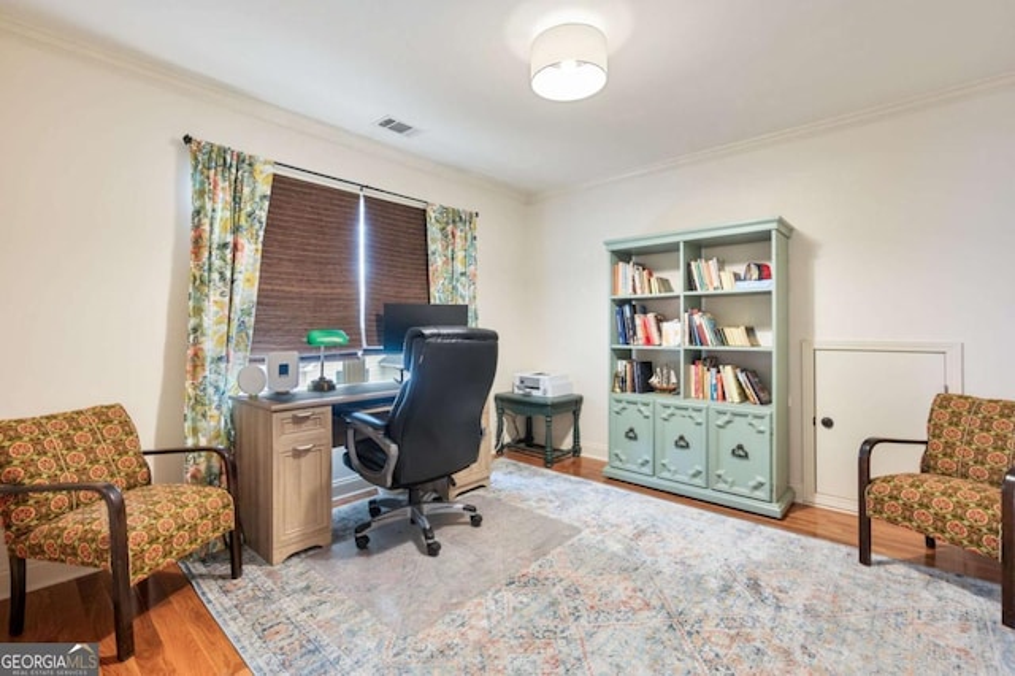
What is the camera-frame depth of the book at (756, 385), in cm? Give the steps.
Opposite edges: (744, 369), (769, 404)
True size across the line of sight ≈ 27.8 cm
Apparent size = sqrt((769 - 744)^2 + (404 - 369)^2) = 43 px
Focal length ≈ 460 px
Depth = focal length * true size / apparent size = 460 * 27.8 / 43 = 297.4 cm
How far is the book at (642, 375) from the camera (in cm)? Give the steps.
Opposite edges: (643, 361), (643, 393)
True size across the line of sight ≈ 24.5 cm
Apparent size = 393 - 361 = 32 px
Depth = focal length * true size / apparent size = 460 * 24.5 / 32 = 352.2 cm
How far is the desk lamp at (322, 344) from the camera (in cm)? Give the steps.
Opposite edges: (327, 328), (327, 391)
True size across the line of sight ≈ 37.6 cm
Apparent size = 391 - 328 = 63 px
Depth = focal length * true size / apparent size = 460 * 37.6 / 63 = 274.5 cm
